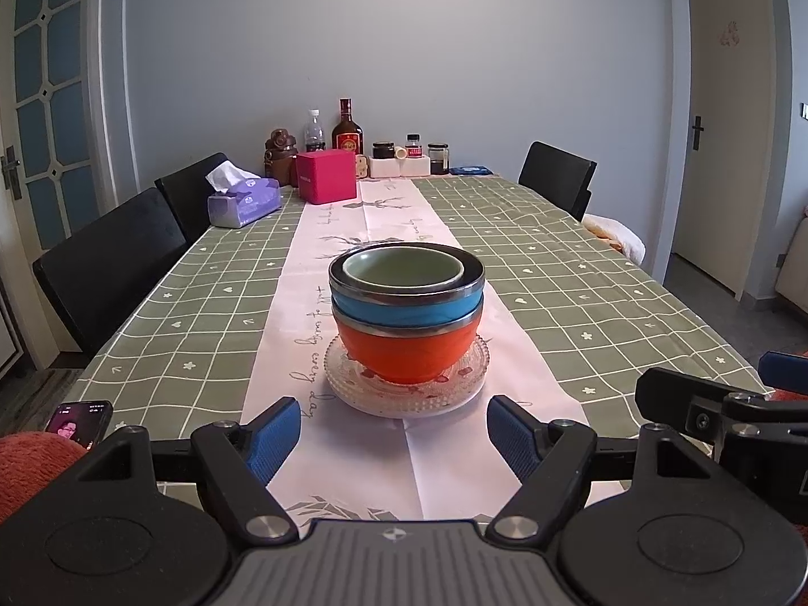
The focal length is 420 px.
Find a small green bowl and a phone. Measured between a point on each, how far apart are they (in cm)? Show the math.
Small green bowl: at (396, 269), depth ≈ 37.0 cm
Phone: at (81, 422), depth ≈ 31.0 cm
Offset across the image ≈ 33.2 cm
Depth offset = 37.0 − 31.0 = 6.0 cm
Straight-line distance = √(offset across the image² + depth offset²) = √(33.2² + 6.0²) = 33.7 cm
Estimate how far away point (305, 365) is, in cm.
41.4
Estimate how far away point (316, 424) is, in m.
0.335
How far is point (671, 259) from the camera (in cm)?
253.2
